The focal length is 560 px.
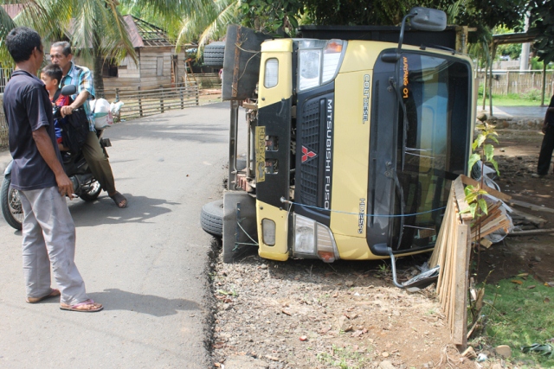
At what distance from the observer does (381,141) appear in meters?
5.10

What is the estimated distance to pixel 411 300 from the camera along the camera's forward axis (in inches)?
196

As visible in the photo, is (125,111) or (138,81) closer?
(125,111)

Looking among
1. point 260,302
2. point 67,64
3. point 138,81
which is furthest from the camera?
point 138,81

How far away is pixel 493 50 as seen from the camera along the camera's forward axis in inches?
635

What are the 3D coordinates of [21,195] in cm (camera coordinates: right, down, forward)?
(-193, 8, 420)

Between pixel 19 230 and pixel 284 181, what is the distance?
10.4ft

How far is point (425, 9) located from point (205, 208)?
3.24 m

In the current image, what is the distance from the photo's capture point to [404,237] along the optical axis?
17.7 ft

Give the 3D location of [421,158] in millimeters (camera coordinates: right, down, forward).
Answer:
(1371, -247, 5301)

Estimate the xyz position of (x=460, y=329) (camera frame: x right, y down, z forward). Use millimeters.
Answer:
(1282, 1018, 3902)

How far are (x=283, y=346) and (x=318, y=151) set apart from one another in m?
1.85

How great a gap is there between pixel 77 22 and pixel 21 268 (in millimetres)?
18120

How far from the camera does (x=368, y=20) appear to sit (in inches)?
360

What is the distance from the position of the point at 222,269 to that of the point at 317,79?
2.13 m

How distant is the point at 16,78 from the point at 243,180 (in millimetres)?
2821

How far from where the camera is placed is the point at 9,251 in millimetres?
5637

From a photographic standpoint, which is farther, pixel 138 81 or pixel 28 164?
pixel 138 81

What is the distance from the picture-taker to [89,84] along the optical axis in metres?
6.61

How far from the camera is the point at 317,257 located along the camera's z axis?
536cm

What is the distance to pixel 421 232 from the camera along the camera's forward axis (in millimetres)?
5484

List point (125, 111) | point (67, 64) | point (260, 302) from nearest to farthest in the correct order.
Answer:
1. point (260, 302)
2. point (67, 64)
3. point (125, 111)

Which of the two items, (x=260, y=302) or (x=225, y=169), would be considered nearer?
(x=260, y=302)
